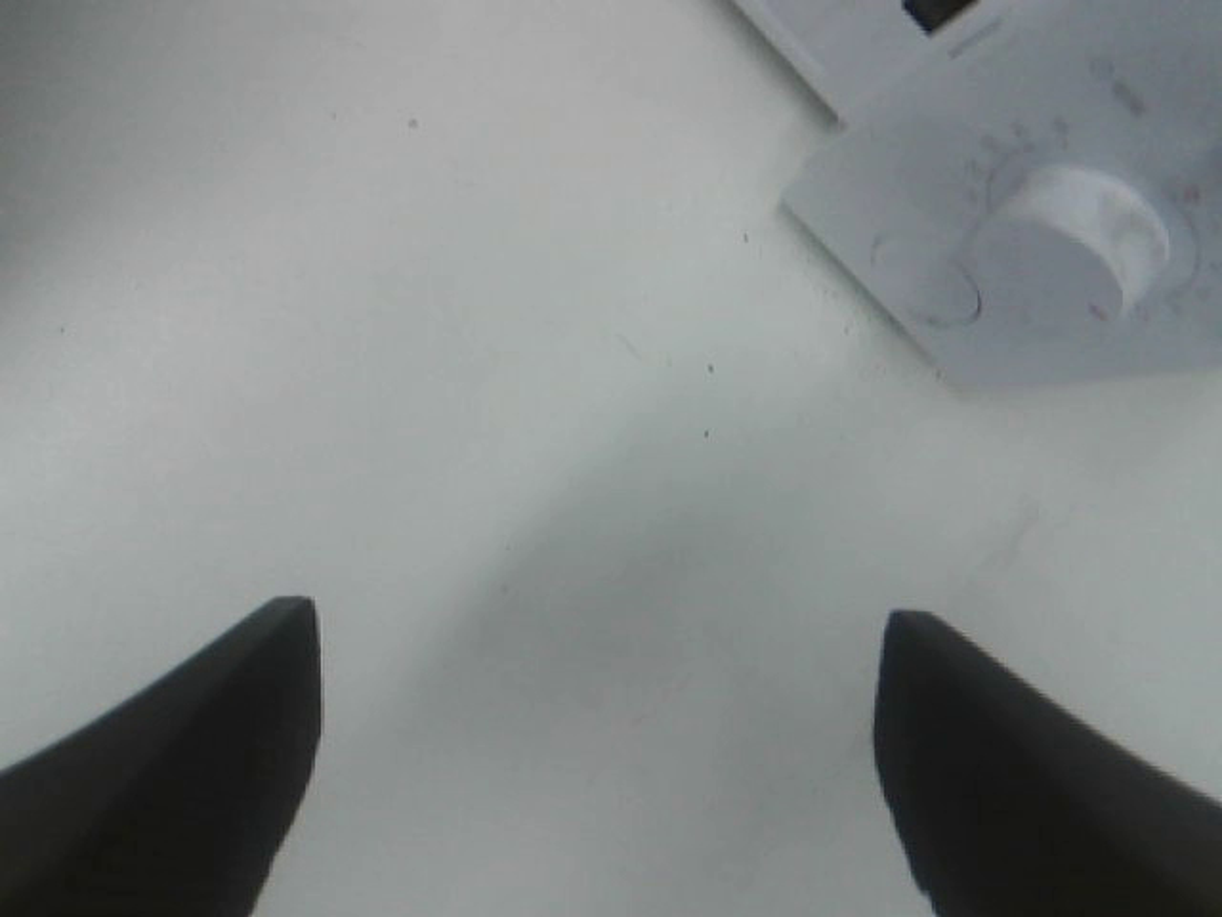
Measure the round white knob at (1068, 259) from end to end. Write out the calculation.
Physical size ≈ 3.6 cm
Edges: (1052, 325), (1092, 170)
Apparent size = √((1092 − 1052)² + (325 − 170)²) = 160 px
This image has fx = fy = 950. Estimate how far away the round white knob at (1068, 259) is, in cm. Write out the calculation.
Distance = focal length × physical size / apparent size = 950 × 3.6 / 160 = 21.4 cm
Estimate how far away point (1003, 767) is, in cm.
9.0
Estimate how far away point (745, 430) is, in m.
0.300
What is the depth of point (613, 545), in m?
0.288
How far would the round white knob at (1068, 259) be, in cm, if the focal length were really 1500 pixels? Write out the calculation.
Distance = focal length × physical size / apparent size = 1500 × 3.6 / 160 = 33.8 cm
